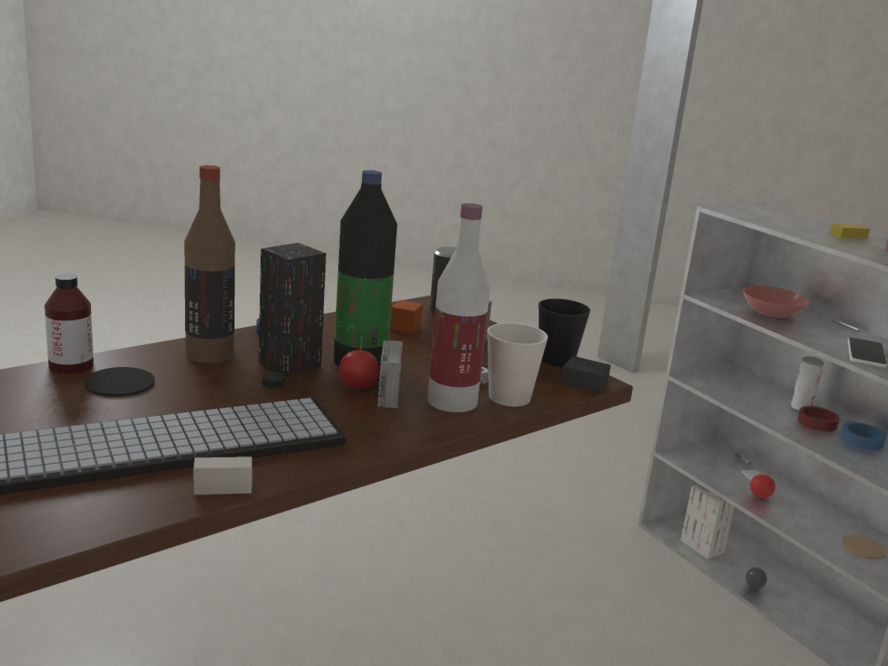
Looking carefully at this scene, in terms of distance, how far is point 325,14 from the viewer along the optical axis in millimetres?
4547

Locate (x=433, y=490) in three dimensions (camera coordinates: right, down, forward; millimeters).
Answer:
(-31, 462, 2710)

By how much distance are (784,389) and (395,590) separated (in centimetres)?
113.8

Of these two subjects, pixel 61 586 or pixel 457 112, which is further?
pixel 457 112

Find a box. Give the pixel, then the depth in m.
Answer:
(390, 374), 1.338 m

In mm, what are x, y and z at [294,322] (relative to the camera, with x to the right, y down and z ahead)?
(-227, -16, 1411)

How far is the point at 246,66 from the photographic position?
15.500ft

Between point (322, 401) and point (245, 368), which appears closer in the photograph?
point (322, 401)

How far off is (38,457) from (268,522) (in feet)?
4.658

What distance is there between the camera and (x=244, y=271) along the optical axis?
4.516m

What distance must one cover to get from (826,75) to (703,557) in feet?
8.529

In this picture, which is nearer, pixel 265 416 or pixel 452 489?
pixel 265 416

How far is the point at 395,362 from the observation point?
4.370 feet

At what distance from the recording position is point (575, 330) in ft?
5.050

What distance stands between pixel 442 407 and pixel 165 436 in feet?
1.310

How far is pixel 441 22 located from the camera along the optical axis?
4.432 m

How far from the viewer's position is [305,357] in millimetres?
1449

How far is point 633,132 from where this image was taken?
11.558ft

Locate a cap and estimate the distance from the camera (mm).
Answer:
[273, 379], 1385 mm
